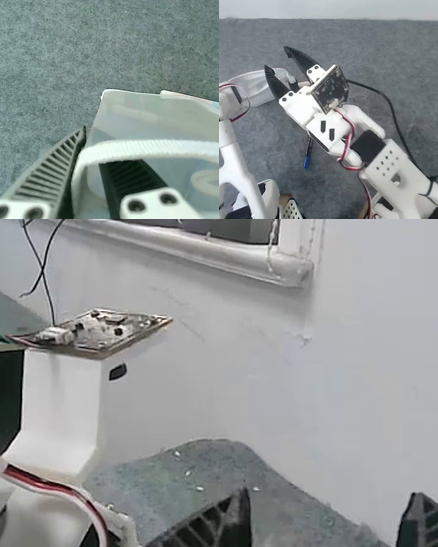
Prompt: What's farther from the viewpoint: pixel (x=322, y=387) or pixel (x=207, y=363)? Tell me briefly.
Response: Between pixel (x=322, y=387) and pixel (x=207, y=363), the object deeper in the scene is pixel (x=207, y=363).

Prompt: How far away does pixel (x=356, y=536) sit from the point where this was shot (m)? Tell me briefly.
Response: In this image, the depth of pixel (x=356, y=536) is roughly 0.575 m.

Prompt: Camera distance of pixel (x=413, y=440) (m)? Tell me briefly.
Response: In camera coordinates, pixel (x=413, y=440) has a depth of 0.518 m.

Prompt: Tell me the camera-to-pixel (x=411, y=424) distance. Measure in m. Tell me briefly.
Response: The distance between the lens and pixel (x=411, y=424) is 0.514 m.

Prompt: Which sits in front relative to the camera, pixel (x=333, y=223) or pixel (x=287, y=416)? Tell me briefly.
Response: Comparing pixel (x=333, y=223) and pixel (x=287, y=416), the smaller distance from the camera belongs to pixel (x=333, y=223).

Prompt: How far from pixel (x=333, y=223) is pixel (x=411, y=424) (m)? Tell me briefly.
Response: The actual distance between pixel (x=411, y=424) and pixel (x=333, y=223) is close to 0.215 m.

